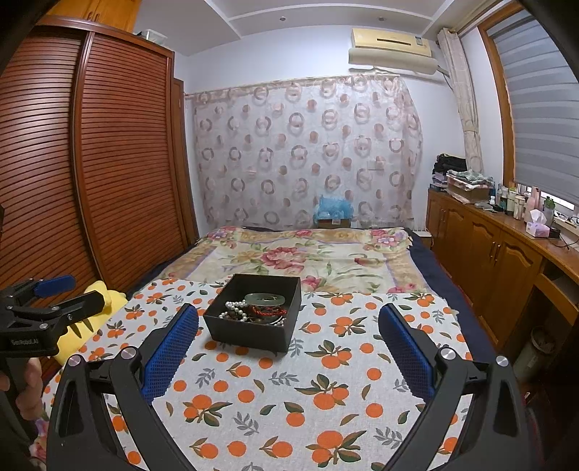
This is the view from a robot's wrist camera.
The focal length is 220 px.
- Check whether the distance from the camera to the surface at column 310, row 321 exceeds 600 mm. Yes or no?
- No
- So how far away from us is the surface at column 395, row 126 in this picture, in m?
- About 1.713 m
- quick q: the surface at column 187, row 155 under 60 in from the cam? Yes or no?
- No
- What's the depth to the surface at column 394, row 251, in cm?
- About 119.1 cm
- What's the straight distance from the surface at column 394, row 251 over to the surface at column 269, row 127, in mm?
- About 1603 mm
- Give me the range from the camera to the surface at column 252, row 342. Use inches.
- About 12.1 in
